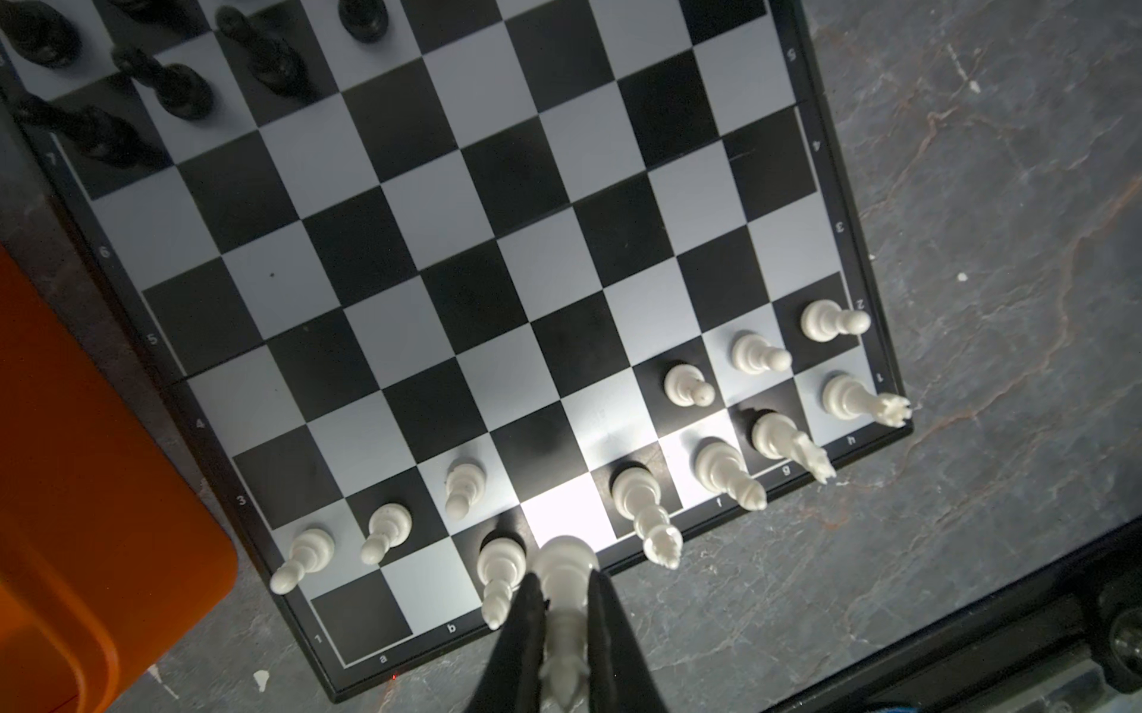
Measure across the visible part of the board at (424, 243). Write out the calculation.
True size ≈ 27.5 cm
Opposite edges: (151, 370), (813, 63)
Size in the image = √((813 - 151)² + (370 - 63)²) = 730 px
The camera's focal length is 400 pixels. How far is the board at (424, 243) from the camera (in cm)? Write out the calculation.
Distance = focal length · true size / size in the image = 400 · 27.5 / 730 = 15.1 cm
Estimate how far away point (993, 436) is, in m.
0.200
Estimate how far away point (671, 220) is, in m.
0.158
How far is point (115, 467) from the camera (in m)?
0.150
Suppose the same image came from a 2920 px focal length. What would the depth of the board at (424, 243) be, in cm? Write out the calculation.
Distance = focal length · true size / size in the image = 2920 · 27.5 / 730 = 110.0 cm
